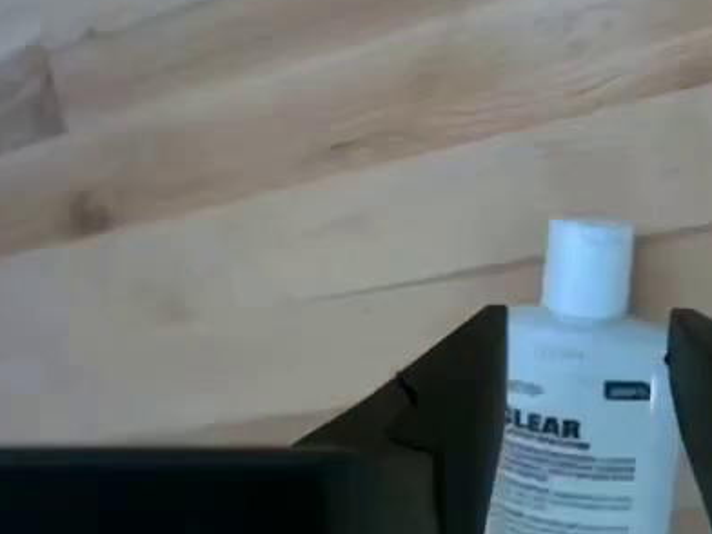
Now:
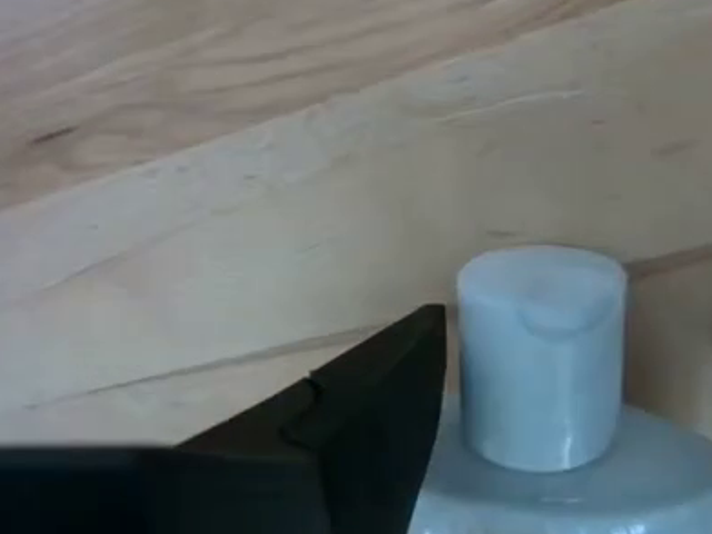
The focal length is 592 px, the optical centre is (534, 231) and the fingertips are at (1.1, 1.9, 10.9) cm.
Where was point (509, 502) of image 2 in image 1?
[561, 329]
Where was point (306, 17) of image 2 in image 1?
[490, 94]
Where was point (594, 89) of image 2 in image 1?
[632, 141]
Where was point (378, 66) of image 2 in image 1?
[523, 121]
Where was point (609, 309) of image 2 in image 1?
[624, 241]
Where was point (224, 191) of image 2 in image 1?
[429, 180]
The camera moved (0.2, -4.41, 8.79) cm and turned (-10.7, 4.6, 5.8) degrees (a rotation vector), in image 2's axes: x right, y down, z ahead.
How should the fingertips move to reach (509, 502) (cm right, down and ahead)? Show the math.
Match in image 1: (561, 329)
Lens distortion: small
With the camera's turn undone = (561, 329) rotated by (10.7, -4.6, -5.8) degrees = (517, 217)
Shift in y = 217 - 502 = -285 px
Pixels from centre = 217 - 231 = -14 px
Depth = (focal length * move down - pixels from centre * move ahead) / shift = (592 * (-4.41) - (-14) * 8.79) / (-285) = (-2610.72 - (-123.06)) / (-285) = -2487.66 / (-285) = 8.7 cm
Right of the camera = (x - centre x) * depth / focal length = (509 - 534) * 8.7 / 592 = -0.4 cm
Down from the camera = (y - centre y) * depth / focal length = (502 - 231) * 8.7 / 592 = 4.0 cm
Offset = (right, down, depth) - fingertips = (-0.4, 4.0, 8.7) - (1.1, 1.9, 10.9) = (-1.5, 2.1, -2.2) cm
Between the fingers? maybe
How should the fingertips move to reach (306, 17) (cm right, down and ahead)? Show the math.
Match in image 1: (490, 94)
Lens distortion: small
With the camera's turn undone = (490, 94) rotated by (10.7, -4.6, -5.8) degrees = (417, -23)
Shift in x = 417 - 306 = 111 px
Pixels from centre = 417 - 534 = -117 px
Depth = (focal length * move right - pixels from centre * move ahead) / shift = (592 * 0.2 - (-117) * 8.79) / 111 = (118.4 - (-1028.43)) / 111 = 1146.83 / 111 = 10.3 cm
Right of the camera = (x - centre x) * depth / focal length = (306 - 534) * 10.3 / 592 = -4.0 cm
Down from the camera = (y - centre y) * depth / focal length = (17 - 231) * 10.3 / 592 = -3.7 cm
Offset = (right, down, depth) - fingertips = (-4.0, -3.7, 10.3) - (1.1, 1.9, 10.9) = (-5.1, -5.6, -0.6) cm
Between the fingers? no
